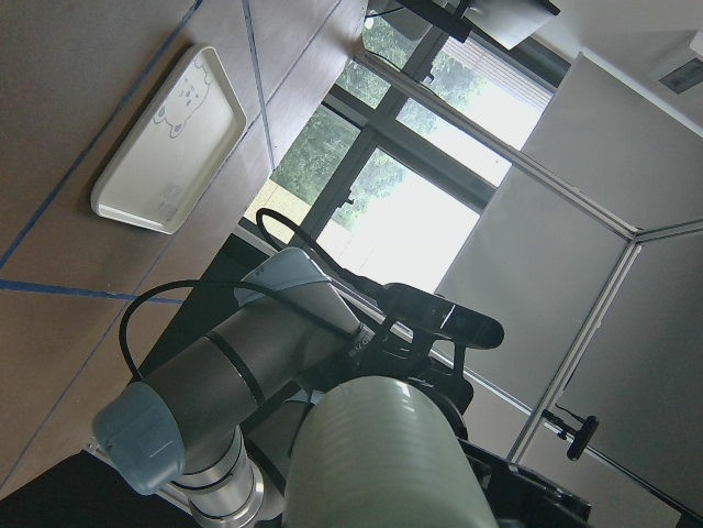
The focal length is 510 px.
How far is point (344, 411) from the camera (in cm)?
16.2
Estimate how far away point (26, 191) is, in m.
0.433
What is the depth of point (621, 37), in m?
2.478
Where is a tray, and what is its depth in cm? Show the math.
Position in the image: (191, 125)
Edges: (126, 221), (225, 73)
Apparent size = sqrt((225 - 126)^2 + (221 - 73)^2) = 178 px
Physical size: about 22.5 cm
Distance from the camera = focal length * physical size / apparent size = 510 * 22.5 / 178 = 64.5 cm
